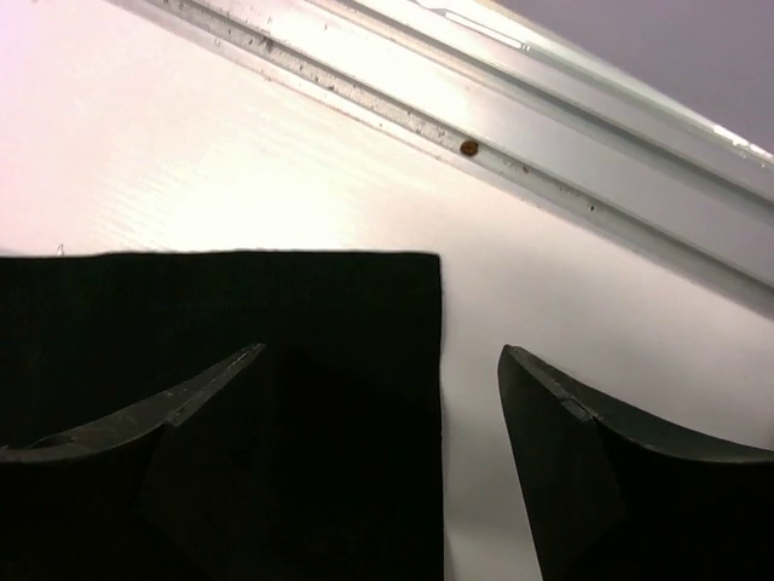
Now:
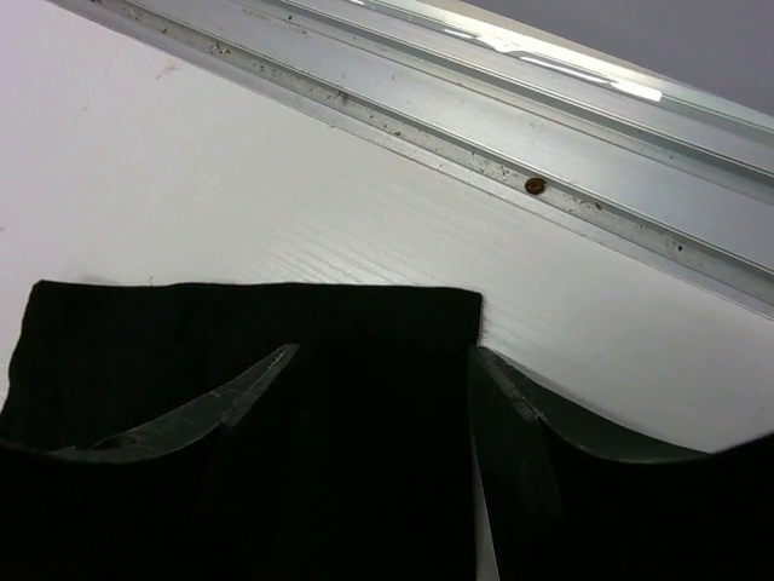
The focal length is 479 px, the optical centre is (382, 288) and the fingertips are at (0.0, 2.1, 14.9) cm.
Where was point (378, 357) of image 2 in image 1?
[342, 322]
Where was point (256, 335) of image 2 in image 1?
[208, 306]
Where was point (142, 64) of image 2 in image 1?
out of view
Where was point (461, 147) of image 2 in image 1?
[396, 106]
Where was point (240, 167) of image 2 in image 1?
[160, 119]
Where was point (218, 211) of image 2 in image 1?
[140, 169]
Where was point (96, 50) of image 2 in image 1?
out of view
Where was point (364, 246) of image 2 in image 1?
[312, 208]
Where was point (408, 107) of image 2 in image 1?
[340, 60]
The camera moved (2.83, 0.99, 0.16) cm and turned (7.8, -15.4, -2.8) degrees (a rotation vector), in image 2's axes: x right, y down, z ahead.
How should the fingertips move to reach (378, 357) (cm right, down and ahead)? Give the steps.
In image 1: (342, 322)
Lens distortion: small
With the camera's turn undone = (342, 322) rotated by (-7.8, 15.4, 2.8) degrees = (469, 391)
Parallax in x = 469 − 378 = 91 px
Pixels from centre = 469 − 382 = 87 px
Depth = (focal length × move right − pixels from centre × move ahead) ÷ parallax = (479 × 2.83 − 87 × 0.16) ÷ 91 = (1355.57 − 13.92) ÷ 91 = 1341.65 ÷ 91 = 14.7 cm
Right of the camera = (x − centre x) × depth ÷ focal length = (378 − 382) × 14.7 ÷ 479 = -0.1 cm
Down from the camera = (y − centre y) × depth ÷ focal length = (357 − 288) × 14.7 ÷ 479 = 2.1 cm
From the fingertips = (right, down, depth) − fingertips = (-0.1, 2.1, 14.7) − (0.0, 2.1, 14.9) = (-0.1, 0.0, -0.2) cm
Between the fingers? yes
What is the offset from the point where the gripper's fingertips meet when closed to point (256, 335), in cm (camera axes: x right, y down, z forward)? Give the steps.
In image 1: (208, 306)
Lens distortion: small
With the camera's turn undone = (208, 306) rotated by (-7.8, 15.4, 2.8) degrees = (340, 364)
Parallax in x = 340 − 256 = 84 px
Pixels from centre = 340 − 382 = -42 px
Depth = (focal length × move right − pixels from centre × move ahead) ÷ parallax = (479 × 2.83 − (-42) × 0.16) ÷ 84 = (1355.57 − (-6.72)) ÷ 84 = 1362.29 ÷ 84 = 16.2 cm
Right of the camera = (x − centre x) × depth ÷ focal length = (256 − 382) × 16.2 ÷ 479 = -4.3 cm
Down from the camera = (y − centre y) × depth ÷ focal length = (335 − 288) × 16.2 ÷ 479 = 1.6 cm
From the fingertips = (right, down, depth) − fingertips = (-4.3, 1.6, 16.2) − (0.0, 2.1, 14.9) = (-4.3, -0.5, 1.3) cm
Between the fingers? maybe
